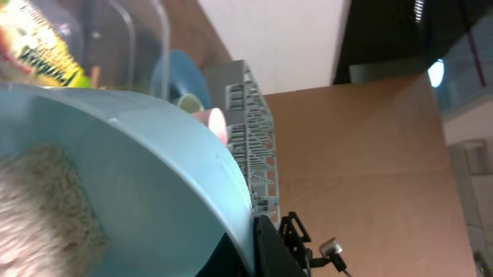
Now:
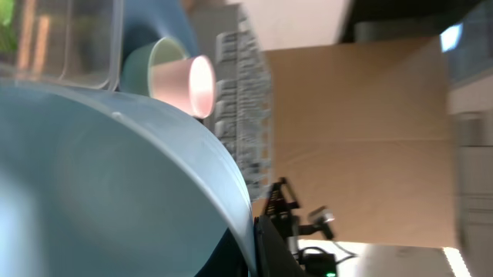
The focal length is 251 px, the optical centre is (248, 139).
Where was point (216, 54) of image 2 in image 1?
[226, 102]
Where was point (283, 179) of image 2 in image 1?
[292, 213]
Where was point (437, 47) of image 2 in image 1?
[426, 82]
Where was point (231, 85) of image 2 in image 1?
[239, 129]
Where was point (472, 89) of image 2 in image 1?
[469, 119]
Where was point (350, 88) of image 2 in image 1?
[349, 125]
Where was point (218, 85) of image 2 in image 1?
[228, 128]
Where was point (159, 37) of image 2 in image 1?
[181, 94]
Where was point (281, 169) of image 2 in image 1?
[289, 207]
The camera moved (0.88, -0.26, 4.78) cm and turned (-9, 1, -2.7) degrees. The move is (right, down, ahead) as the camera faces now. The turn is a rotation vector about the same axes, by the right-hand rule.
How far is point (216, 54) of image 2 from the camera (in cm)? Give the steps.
In image 1: (226, 102)
Lens distortion: small
Corrected for the turn = (226, 102) rotated by (9, -1, 2.7) degrees = (223, 59)
Disparity in x = 223 - 216 = 7 px, too small to triangulate
Estimated depth ~ 48.9 cm
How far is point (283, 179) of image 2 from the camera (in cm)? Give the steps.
In image 1: (292, 213)
Lens distortion: small
Corrected for the turn = (292, 213) rotated by (9, -1, 2.7) degrees = (284, 173)
Disparity in y = 173 - 179 = -6 px, too small to triangulate
Estimated depth ~ 56.8 cm
